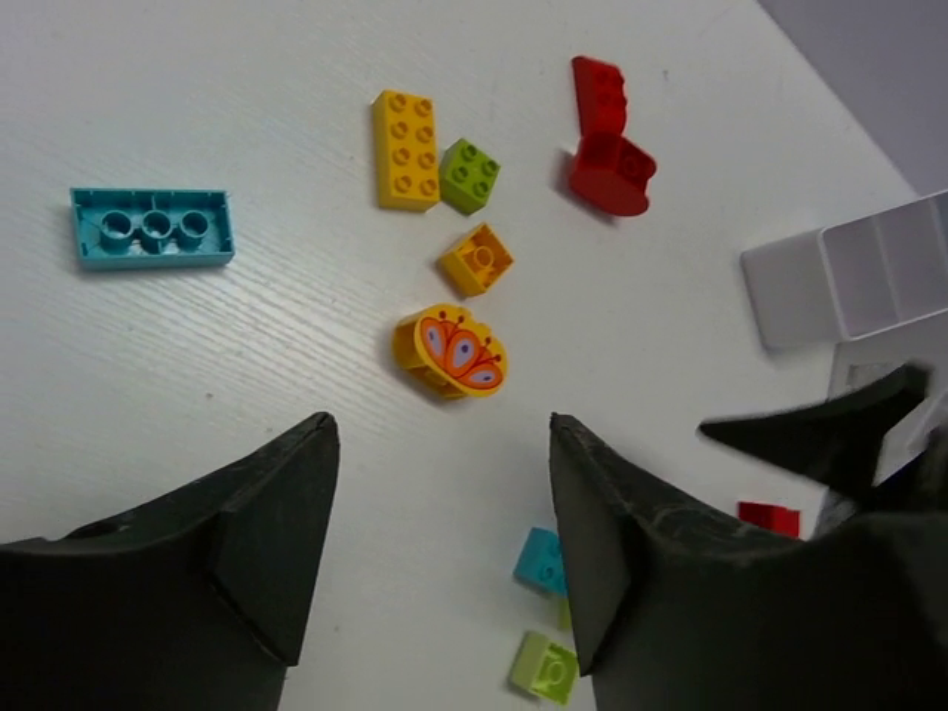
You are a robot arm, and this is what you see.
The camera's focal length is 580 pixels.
<question>Suppose wrapping paper unrolled sideways across the frame reached the cyan lego located at (126, 228) first and the whole long yellow brick located at (403, 117) second. Which edge, left or right, did it start at?</question>
<answer>left</answer>
<question>If the butterfly's image x-coordinate (increasing rightward) were mistakenly reported using the cyan lego located at (126, 228)'s, would the value be too large or too small?</question>
<answer>too small</answer>
